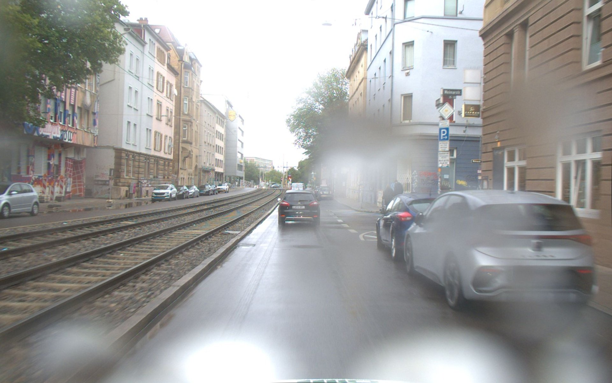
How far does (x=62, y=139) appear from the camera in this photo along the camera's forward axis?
125 ft

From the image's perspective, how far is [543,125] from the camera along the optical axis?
13351 millimetres

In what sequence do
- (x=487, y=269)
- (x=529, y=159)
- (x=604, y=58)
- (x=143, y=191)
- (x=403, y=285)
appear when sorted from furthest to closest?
(x=143, y=191)
(x=529, y=159)
(x=604, y=58)
(x=403, y=285)
(x=487, y=269)

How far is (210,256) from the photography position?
11171 mm

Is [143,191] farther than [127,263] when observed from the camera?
Yes

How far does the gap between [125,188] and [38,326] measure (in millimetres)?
46276

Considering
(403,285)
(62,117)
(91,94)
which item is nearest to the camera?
(403,285)

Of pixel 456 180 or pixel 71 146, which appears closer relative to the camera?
pixel 456 180

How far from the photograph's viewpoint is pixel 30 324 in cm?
589

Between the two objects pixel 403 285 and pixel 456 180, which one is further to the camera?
pixel 456 180

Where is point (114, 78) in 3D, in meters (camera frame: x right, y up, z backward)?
(-18.27, 9.72, -47.88)

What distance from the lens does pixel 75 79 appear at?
2976 cm

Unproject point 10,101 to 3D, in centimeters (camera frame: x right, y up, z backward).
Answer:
(-1522, 419, -2609)

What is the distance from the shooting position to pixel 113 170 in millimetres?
48003

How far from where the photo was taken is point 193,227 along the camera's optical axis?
66.2 feet

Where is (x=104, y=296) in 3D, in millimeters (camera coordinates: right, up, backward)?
(-2865, -1429, -7140)

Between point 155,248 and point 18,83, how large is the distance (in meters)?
22.8

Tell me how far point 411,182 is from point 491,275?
28.7 m

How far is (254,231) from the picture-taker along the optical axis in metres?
19.3

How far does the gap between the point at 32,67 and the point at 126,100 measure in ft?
73.8

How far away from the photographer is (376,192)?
136ft

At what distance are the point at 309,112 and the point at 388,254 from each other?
6177 centimetres

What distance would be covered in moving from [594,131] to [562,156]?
5.35 ft
